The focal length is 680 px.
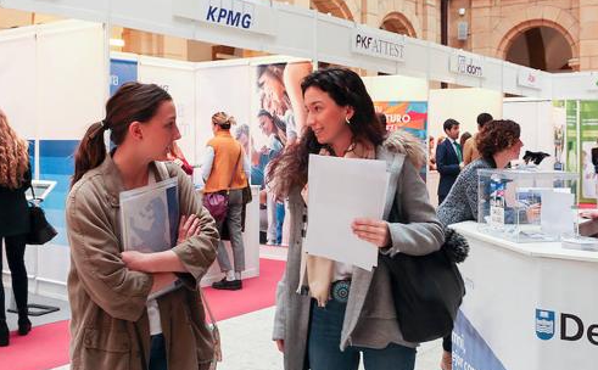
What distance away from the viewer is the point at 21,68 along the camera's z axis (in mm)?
6824

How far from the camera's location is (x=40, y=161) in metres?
6.67

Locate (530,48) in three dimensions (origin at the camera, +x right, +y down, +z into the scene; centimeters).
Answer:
(835, -494, 2428)

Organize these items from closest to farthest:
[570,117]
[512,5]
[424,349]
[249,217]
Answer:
[424,349] → [249,217] → [570,117] → [512,5]

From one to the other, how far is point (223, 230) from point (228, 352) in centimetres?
231

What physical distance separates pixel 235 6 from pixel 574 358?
5.35m

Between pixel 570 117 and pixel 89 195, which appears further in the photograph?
pixel 570 117

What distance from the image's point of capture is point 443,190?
913 cm

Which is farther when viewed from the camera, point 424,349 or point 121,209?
point 424,349

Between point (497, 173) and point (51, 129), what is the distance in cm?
469

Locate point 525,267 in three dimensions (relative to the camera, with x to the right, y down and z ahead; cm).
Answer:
(97, 35, 290)

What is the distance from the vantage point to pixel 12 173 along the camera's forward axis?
504 cm

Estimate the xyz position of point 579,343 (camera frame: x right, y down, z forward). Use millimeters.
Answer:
(1134, 643, 2753)

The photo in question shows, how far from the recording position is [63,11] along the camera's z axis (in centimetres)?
552

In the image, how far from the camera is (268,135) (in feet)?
28.7

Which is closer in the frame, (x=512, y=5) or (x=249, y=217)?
(x=249, y=217)

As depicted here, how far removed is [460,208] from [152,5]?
3.81 m

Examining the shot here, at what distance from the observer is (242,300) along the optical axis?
649cm

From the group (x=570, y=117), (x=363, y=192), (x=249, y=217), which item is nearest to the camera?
(x=363, y=192)

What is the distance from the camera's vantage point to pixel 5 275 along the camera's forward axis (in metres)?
7.08

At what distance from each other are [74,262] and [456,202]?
8.09ft

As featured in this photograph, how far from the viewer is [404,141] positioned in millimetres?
2093

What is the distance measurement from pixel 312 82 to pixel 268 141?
6.68 metres
